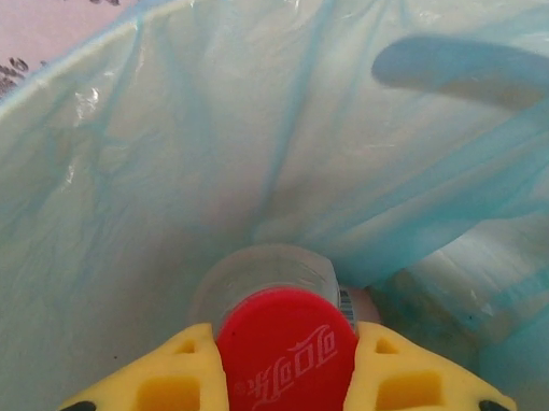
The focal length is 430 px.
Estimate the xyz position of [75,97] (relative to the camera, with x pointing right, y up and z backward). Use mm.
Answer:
(-45, 24, -93)

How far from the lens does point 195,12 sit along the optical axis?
0.338ft

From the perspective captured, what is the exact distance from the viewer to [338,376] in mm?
71

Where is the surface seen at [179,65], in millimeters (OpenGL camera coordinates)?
(-25, 37, -109)

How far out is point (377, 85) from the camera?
0.142 meters

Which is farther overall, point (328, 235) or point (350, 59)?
point (328, 235)

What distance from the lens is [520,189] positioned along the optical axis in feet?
0.552

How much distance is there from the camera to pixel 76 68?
8.9 cm

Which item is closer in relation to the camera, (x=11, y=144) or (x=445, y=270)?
(x=11, y=144)

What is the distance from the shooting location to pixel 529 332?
0.198 m

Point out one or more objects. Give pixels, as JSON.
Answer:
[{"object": "red-capped bottle", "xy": [269, 277]}]

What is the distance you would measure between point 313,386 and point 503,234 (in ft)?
0.499

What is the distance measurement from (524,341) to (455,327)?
0.130 feet

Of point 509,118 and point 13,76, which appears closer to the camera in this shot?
point 509,118

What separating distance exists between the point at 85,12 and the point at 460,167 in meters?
0.262

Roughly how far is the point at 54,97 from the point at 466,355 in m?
0.233

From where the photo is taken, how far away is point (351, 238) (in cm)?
21.5

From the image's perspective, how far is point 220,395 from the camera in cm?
6.8
